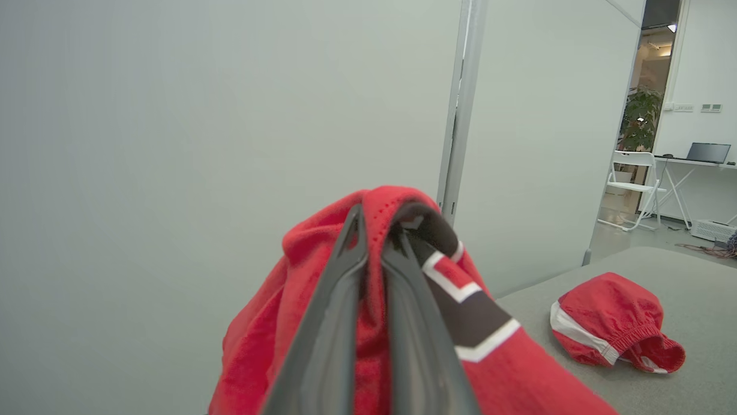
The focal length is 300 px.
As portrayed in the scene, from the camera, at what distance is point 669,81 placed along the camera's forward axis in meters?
3.208

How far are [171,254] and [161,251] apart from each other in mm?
16

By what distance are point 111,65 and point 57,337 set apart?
424 millimetres

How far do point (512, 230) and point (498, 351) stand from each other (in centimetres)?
103.6

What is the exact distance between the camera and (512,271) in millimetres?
1072

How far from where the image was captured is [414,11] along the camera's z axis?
1.943 ft

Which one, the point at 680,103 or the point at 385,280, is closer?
the point at 385,280

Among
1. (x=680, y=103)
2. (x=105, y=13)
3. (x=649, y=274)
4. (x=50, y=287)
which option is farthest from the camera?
(x=680, y=103)

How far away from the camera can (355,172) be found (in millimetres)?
633

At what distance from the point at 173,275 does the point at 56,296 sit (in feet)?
0.522

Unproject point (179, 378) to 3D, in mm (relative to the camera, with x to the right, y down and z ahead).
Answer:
(-359, 327, 545)

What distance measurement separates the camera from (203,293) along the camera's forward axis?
53.0 centimetres

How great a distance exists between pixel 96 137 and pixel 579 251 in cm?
165.8

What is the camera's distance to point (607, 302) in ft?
1.465

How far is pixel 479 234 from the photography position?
3.005 feet

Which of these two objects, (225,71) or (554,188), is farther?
(554,188)

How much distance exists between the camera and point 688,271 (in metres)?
0.806

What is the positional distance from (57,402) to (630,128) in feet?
16.768

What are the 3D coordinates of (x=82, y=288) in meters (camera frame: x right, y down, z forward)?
(-0.443, 0.127, 0.429)

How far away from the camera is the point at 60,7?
0.326 m

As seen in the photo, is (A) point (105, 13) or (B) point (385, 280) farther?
(A) point (105, 13)

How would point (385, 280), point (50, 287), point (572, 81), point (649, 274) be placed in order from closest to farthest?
point (385, 280), point (50, 287), point (649, 274), point (572, 81)

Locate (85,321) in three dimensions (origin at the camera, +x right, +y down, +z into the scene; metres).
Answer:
(-0.451, 0.183, 0.442)
